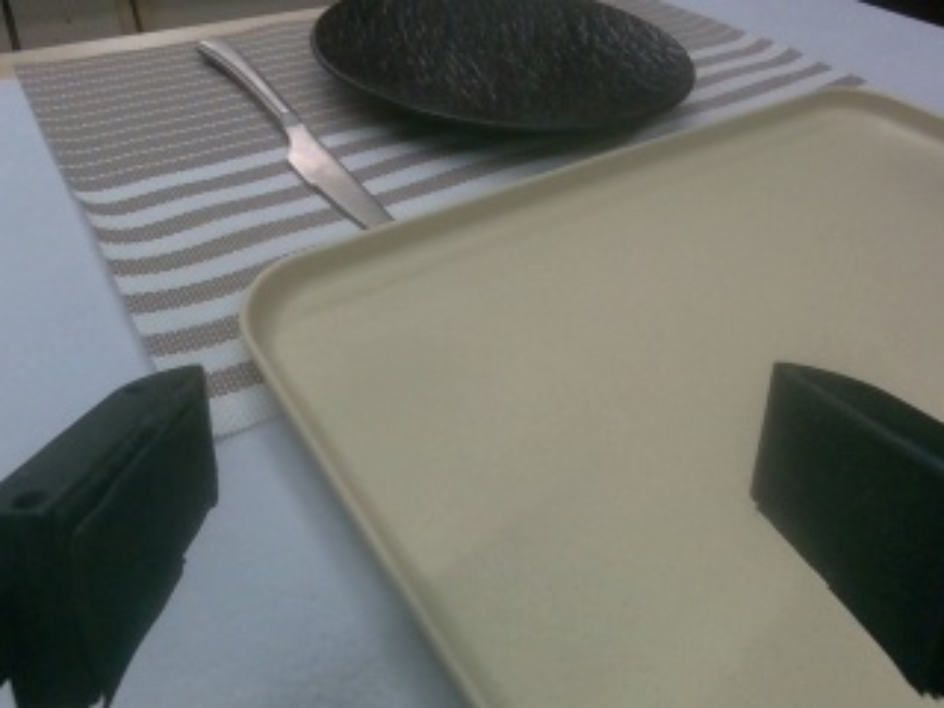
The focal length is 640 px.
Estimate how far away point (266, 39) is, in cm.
39.5
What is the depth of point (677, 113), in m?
0.350
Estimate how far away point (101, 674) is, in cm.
6.5
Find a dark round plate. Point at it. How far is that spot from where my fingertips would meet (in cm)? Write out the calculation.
Where the fingertips would meet: pixel (476, 396), depth ~ 11.4 cm
Dark round plate: pixel (529, 66), depth ~ 36.5 cm
Forward = object depth - fingertip depth = 36.5 - 11.4 = 25.1 cm
Right of the fingertips ~ 5.2 cm
Down from the fingertips ~ -17.2 cm
Total distance = sqrt(forward**2 + right**2 + down**2) = sqrt(25.1**2 + 5.2**2 + (-17.2)**2) = 30.9 cm
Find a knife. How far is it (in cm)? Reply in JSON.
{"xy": [314, 163], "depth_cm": 29.4}
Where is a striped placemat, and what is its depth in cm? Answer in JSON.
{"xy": [166, 148], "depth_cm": 29.7}
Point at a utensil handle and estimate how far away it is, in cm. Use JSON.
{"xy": [219, 51], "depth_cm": 36.5}
